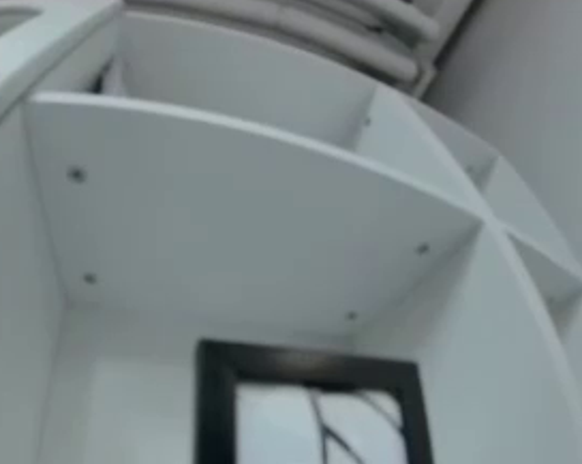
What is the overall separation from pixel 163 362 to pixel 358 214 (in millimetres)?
246

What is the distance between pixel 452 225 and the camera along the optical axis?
0.318 meters

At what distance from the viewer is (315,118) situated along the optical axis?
0.560m

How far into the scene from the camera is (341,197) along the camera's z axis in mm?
294

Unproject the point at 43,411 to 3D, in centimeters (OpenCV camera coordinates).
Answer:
(-23.2, 15.8, 21.2)

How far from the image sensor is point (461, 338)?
0.284m

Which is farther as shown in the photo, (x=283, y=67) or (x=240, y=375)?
(x=283, y=67)

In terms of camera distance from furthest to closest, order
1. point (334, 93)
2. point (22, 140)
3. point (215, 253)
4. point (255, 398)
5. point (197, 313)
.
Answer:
point (334, 93) → point (197, 313) → point (215, 253) → point (22, 140) → point (255, 398)

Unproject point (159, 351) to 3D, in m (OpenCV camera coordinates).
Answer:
(-0.141, 0.125, 0.310)

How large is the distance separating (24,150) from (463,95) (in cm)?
128.0

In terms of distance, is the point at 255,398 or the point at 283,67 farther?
the point at 283,67

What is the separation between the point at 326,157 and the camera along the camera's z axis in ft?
0.889

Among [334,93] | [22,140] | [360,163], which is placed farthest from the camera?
[334,93]

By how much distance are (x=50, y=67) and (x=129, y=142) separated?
112 millimetres

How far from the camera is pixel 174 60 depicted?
0.452 meters

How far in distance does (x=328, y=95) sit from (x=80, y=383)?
0.534 metres

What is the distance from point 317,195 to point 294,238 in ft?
0.157

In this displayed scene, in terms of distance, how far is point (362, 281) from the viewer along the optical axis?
362mm

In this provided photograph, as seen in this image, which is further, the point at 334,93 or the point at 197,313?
the point at 334,93

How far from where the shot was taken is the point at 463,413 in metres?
0.242

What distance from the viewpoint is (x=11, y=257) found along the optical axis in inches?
7.34

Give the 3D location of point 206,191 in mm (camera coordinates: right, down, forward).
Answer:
(-68, -36, 270)

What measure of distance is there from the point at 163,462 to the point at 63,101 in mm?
318
